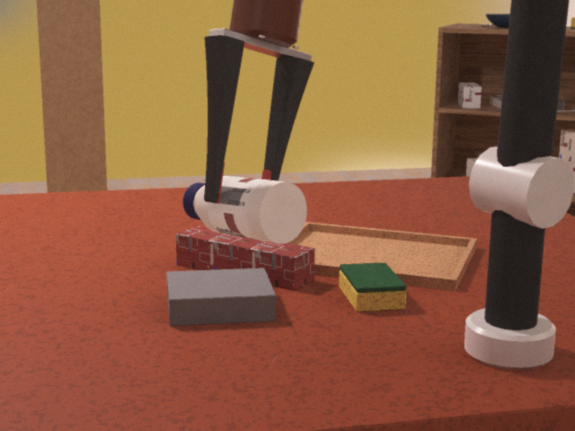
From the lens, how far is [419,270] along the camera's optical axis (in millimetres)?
1187

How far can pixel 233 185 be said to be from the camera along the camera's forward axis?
69.0cm

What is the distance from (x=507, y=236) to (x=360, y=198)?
70.2 cm

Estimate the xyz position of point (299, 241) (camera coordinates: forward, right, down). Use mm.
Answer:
(1313, 17, 36)

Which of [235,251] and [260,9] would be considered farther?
[235,251]

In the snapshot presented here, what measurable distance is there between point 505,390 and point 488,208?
0.573 feet

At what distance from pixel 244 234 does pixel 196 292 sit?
34.4 cm

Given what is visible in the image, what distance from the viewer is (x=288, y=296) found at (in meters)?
1.094

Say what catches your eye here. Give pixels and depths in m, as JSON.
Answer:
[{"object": "box", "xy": [246, 254], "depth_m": 1.141}, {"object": "bottle", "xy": [251, 208], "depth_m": 0.663}]

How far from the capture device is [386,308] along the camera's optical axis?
1049mm

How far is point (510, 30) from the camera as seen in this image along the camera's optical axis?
854 millimetres

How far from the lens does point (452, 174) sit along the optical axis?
10.809 feet

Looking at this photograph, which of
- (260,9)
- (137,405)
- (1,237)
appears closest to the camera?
(260,9)

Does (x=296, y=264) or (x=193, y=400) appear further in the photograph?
(x=296, y=264)

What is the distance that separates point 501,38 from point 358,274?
93.20 inches

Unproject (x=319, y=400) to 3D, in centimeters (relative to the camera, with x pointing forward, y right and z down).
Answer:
(82.9, 2.9, 16.6)

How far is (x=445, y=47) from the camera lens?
3.059 meters

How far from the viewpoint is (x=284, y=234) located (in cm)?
67.2
